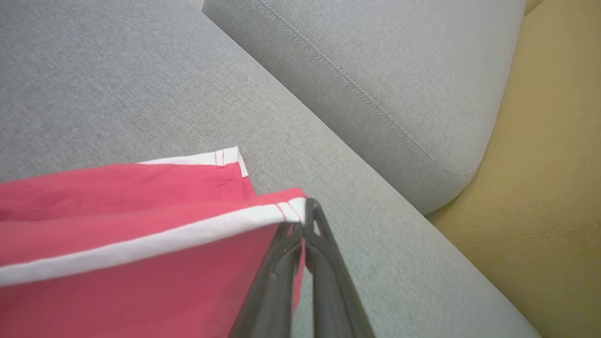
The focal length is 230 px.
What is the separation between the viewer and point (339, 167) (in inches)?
9.62

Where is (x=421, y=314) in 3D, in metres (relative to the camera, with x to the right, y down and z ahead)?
(0.112, 0.118, 0.212)

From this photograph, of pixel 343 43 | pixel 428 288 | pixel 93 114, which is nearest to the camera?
pixel 93 114

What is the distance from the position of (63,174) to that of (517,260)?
0.515 metres

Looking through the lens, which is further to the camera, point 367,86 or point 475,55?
point 475,55

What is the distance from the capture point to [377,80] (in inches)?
13.69

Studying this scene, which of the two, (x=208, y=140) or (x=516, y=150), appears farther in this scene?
(x=516, y=150)

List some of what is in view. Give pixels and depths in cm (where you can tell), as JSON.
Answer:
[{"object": "yellow cushion", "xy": [550, 188], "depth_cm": 29.7}, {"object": "garment", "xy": [140, 254]}, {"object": "grey back cushion", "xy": [375, 70], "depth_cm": 34.8}]

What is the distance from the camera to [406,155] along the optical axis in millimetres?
368

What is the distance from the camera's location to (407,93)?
0.354m

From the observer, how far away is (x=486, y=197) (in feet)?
1.242

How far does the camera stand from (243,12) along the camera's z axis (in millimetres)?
348

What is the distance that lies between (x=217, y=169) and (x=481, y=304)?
1.036 feet

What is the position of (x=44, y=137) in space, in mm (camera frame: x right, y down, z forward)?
(-180, -35, 153)

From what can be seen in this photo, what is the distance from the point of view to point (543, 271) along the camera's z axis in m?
0.302

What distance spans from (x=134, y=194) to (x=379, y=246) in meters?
0.205

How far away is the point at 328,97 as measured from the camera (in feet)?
1.190

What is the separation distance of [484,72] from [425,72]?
20.0cm
